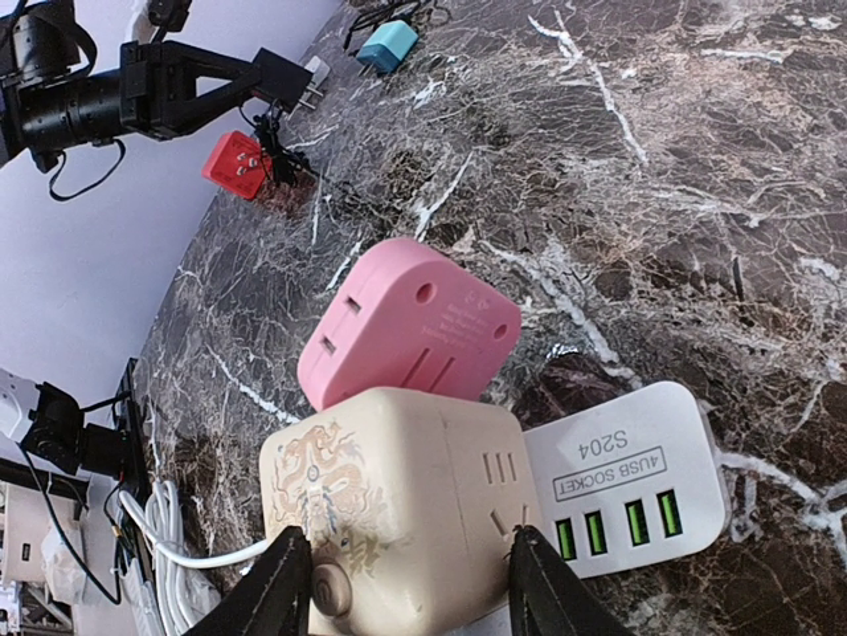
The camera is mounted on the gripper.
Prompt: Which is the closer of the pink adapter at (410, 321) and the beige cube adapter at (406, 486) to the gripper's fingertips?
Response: The beige cube adapter.

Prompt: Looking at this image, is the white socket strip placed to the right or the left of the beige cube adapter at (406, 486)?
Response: Right.

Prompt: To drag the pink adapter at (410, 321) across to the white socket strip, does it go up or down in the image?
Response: Down.

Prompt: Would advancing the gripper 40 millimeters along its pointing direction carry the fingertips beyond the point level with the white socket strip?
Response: Yep.

